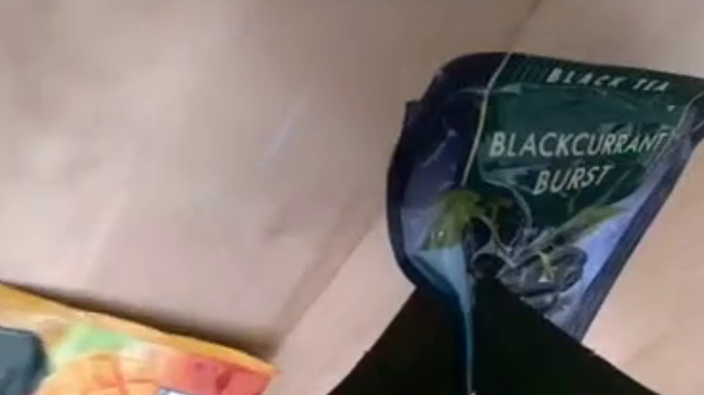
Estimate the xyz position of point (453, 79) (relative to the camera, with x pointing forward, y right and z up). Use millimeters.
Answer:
(92, 15, 18)

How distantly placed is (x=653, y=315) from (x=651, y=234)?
3.2 cm

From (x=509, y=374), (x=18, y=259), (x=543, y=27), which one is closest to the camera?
(x=509, y=374)

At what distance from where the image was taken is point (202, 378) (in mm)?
155

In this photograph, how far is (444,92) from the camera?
0.09 m

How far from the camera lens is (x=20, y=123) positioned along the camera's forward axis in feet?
0.36

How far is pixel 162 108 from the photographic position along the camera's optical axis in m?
0.11

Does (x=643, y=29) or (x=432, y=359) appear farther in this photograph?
(x=643, y=29)

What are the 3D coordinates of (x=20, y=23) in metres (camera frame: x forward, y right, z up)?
(0.099, -0.050, 0.027)

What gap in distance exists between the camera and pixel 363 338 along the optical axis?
0.15m

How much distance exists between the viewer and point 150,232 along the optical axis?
127 millimetres

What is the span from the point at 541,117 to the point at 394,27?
3.0 cm

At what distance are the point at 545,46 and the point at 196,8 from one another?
2.33 inches

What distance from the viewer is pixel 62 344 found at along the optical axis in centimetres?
14.3

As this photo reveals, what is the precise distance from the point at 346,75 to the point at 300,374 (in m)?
0.09

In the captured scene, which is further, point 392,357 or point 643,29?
point 643,29

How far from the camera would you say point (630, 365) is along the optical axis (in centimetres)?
17.4

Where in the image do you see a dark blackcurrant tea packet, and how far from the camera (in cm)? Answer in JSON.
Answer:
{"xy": [557, 181], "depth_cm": 9.5}
